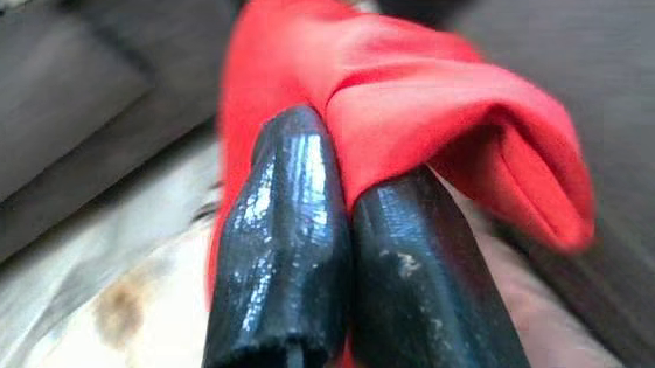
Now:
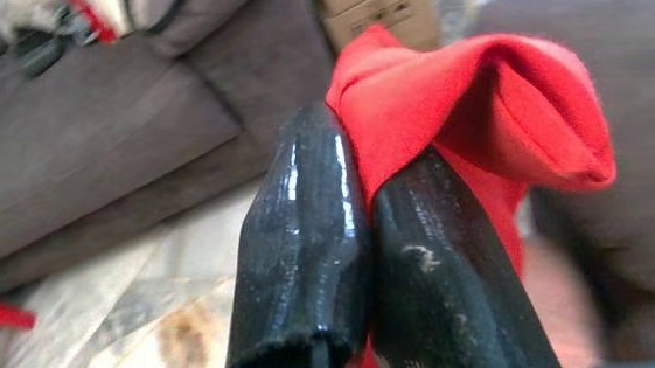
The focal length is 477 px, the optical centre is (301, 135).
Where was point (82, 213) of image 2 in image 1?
[3, 190]
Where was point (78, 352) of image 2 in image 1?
[20, 344]
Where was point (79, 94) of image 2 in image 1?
out of view
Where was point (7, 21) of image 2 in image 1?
out of view
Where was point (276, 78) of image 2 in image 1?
[173, 17]
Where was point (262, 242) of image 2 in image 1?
on the gripper
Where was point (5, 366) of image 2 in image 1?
out of view
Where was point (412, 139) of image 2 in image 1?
moved
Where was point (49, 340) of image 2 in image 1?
out of view
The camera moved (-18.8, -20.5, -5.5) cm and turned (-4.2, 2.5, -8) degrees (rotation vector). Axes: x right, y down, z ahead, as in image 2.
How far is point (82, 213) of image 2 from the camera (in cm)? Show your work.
Match in image 1: (3, 190)
Lens distortion: small
Without the rotation = (3, 190) rotated by (4.2, -2.5, 8) degrees = (-28, 112)
Parallax in x = -28 - 82 = -110 px
Pixels from centre = -28 - 301 = -329 px
Depth = (focal length * move right - pixels from centre * move ahead) / parallax = (477 * (-18.8) - (-329) * (-5.5)) / (-110) = (-8967.6 - 1809.5) / (-110) = -10777.1 / (-110) = 98.0 cm
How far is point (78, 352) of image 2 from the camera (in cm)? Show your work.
Match in image 1: (20, 344)
Lens distortion: small
Without the rotation = (20, 344) rotated by (4.2, -2.5, 8) degrees = (-25, 267)
Parallax in x = -25 - 78 = -103 px
Pixels from centre = -25 - 301 = -326 px
Depth = (focal length * move right - pixels from centre * move ahead) / parallax = (477 * (-18.8) - (-326) * (-5.5)) / (-103) = (-8967.6 - 1793) / (-103) = -10760.6 / (-103) = 104.5 cm
